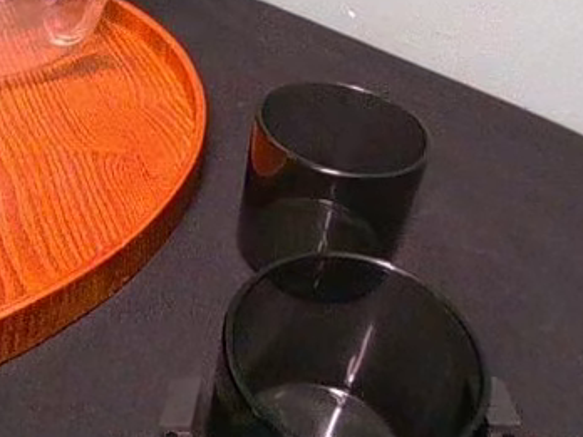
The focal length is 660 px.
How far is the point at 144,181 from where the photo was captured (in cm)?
28.3

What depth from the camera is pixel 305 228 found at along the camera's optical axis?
23.4 cm

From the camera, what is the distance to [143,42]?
1.248ft

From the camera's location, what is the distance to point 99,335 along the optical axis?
8.78 inches

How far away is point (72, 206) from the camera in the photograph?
10.36 inches

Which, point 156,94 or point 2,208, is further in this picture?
point 156,94

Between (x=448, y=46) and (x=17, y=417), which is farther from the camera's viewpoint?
(x=448, y=46)

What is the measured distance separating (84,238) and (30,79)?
12.3 cm

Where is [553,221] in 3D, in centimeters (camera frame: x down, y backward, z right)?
(0.2, -31.8, 12.8)

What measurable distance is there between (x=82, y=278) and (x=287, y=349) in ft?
0.246

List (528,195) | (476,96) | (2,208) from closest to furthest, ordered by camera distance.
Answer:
(2,208) < (528,195) < (476,96)

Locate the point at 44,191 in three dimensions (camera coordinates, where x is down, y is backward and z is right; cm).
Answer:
(-1.1, -26.8, -9.9)

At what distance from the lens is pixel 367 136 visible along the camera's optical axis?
271mm

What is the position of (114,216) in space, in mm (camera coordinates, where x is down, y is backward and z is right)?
(-1, -263, -70)

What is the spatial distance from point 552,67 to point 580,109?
0.104 ft

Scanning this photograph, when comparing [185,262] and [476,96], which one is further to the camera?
[476,96]

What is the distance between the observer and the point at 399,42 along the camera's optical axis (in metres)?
0.445

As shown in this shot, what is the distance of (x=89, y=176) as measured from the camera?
0.918 ft

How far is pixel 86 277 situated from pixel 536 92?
310mm

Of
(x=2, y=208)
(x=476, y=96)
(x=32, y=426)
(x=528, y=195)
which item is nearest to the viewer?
(x=32, y=426)

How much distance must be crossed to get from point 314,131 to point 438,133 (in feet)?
0.401

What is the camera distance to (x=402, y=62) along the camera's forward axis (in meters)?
0.437

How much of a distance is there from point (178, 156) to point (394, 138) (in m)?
0.101
